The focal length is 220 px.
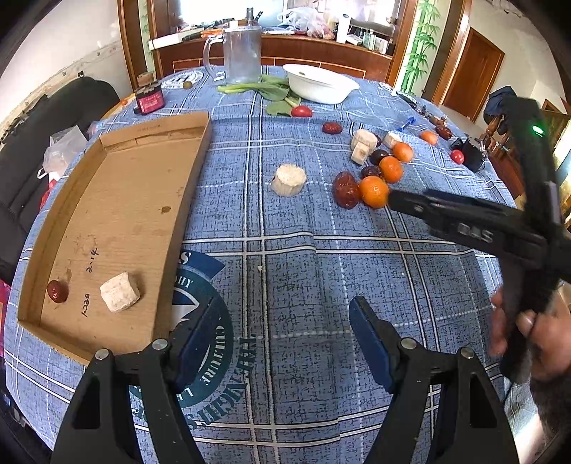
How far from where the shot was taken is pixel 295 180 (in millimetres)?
211

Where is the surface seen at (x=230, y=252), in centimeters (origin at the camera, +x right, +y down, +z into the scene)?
(-4.6, 1.0, 18.6)

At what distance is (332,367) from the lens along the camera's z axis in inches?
5.48

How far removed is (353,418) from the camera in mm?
116

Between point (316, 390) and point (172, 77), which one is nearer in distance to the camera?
point (316, 390)

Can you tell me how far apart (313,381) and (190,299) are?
0.113 metres

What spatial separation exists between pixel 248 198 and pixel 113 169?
0.222m

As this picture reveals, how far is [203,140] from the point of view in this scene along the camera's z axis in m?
0.218

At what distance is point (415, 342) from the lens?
70 millimetres

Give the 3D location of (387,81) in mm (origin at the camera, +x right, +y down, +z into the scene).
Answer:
(468, -721, 718)

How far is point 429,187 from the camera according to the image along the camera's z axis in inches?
10.08

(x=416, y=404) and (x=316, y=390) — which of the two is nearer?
(x=416, y=404)

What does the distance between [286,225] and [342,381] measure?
142mm

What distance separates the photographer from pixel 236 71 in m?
0.347

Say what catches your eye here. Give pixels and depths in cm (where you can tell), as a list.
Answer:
- small dark jar (149,100): 30.4 cm
- beige chunk (119,291): 13.1 cm
- shallow cardboard tray (117,200): 20.5 cm
- glass jug (240,53)
- white bowl (321,83): 30.0 cm
- red date (56,291)

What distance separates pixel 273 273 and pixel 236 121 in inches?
9.28

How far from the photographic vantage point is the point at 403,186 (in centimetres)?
25.1

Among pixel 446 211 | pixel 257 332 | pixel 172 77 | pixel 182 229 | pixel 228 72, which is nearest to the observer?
pixel 446 211
